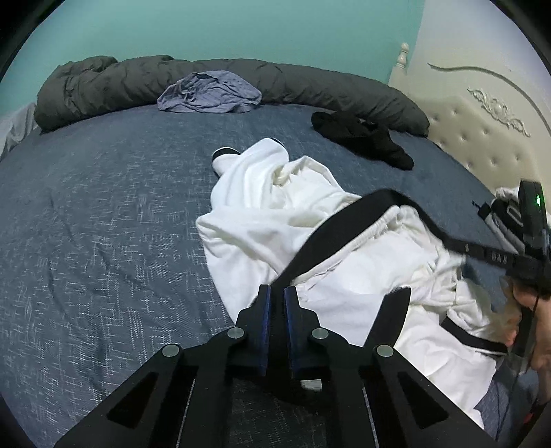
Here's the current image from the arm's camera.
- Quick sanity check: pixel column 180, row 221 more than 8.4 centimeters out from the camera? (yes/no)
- yes
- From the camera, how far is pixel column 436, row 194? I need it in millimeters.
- around 406 millimeters
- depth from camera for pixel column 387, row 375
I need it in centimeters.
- around 5.0 centimeters
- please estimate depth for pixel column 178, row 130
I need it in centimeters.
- around 36.4 centimeters
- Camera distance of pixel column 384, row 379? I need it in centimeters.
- around 4.9 centimeters
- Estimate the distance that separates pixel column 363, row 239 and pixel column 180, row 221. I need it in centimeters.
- around 17.7 centimeters
